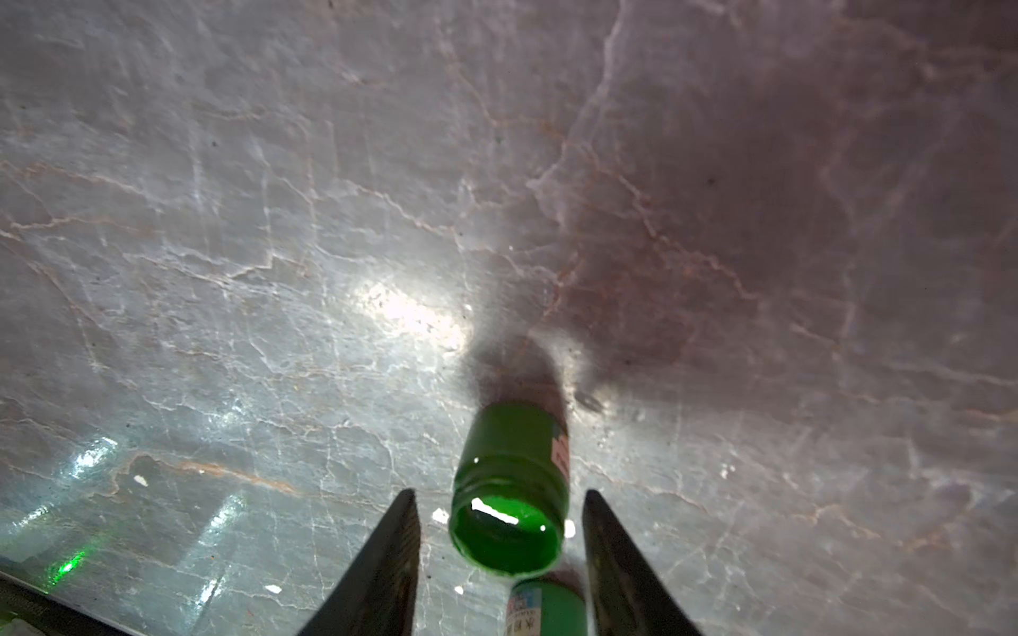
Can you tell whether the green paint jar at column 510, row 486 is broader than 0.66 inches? yep
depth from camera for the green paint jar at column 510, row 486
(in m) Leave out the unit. 0.09
